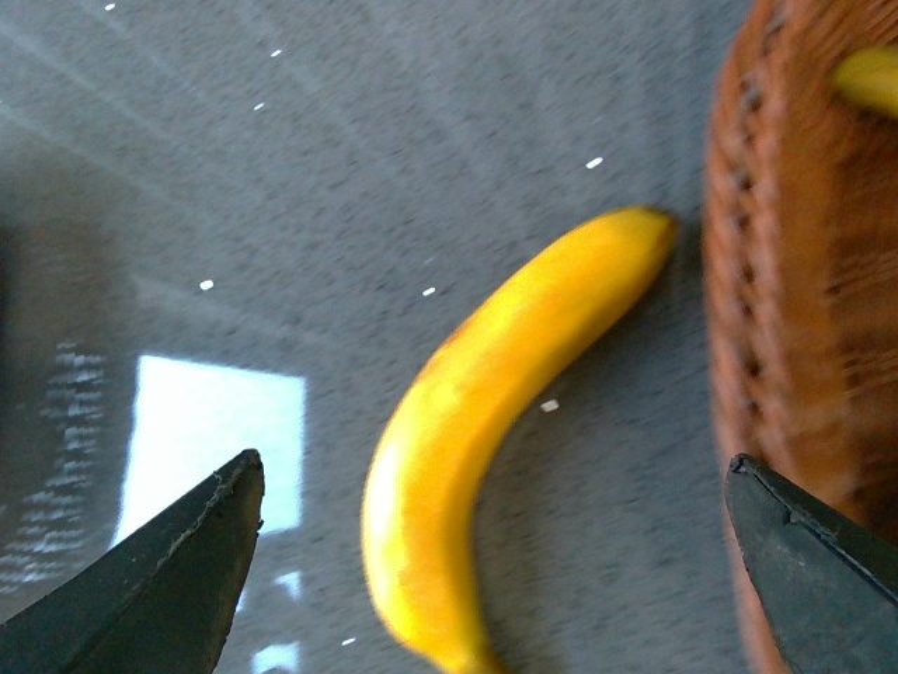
(1) The wicker basket @ x=803, y=164 would fall on which page of a book spread, right or left, if the image is printed mirrored?
Solution: Left
(2) Suppose you stand behind the camera facing the same way. Which shoulder, left or right, is the banana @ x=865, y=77 closer to?
Solution: Right
(3) To get closer to the banana, which way should the gripper slide sideways in the camera's view, left or right?
Solution: Right
(4) If only the left half of the picture were blacked out, would the wicker basket @ x=803, y=164 be mostly blacked out too?
Solution: No
